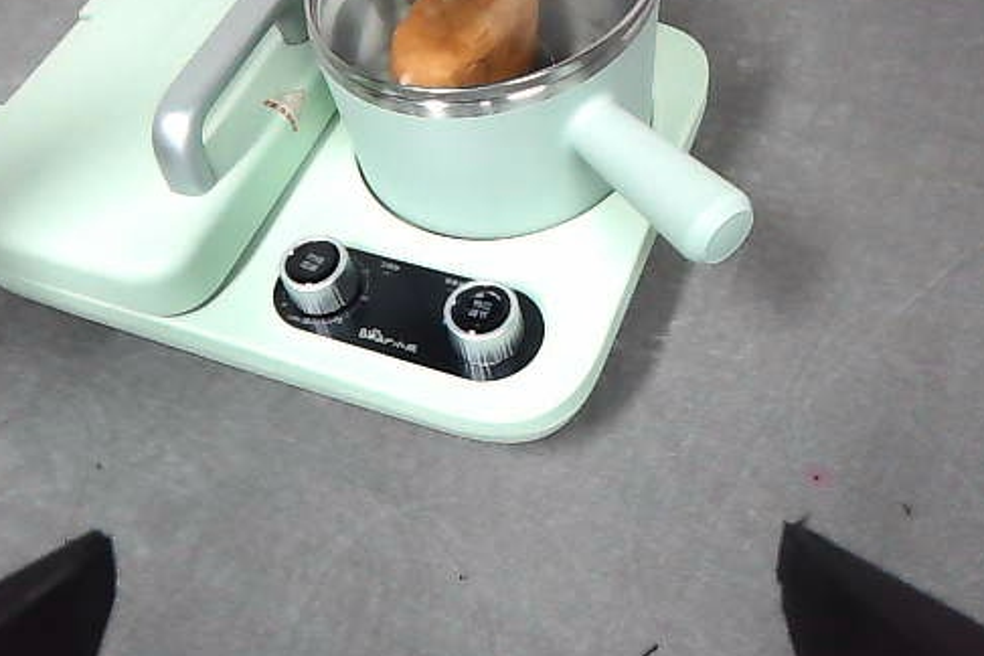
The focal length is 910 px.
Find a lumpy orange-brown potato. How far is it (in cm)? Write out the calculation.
Position in the image: (466, 33)
Endpoints: (399, 25), (537, 25)
Apparent span = 537 - 399 = 138 px
Actual span ≈ 6.5 cm
Depth = focal length × actual span / apparent span = 910 × 6.5 / 138 = 42.9 cm
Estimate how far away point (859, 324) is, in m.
0.440
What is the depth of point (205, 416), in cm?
47.3
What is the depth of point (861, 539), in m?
0.385
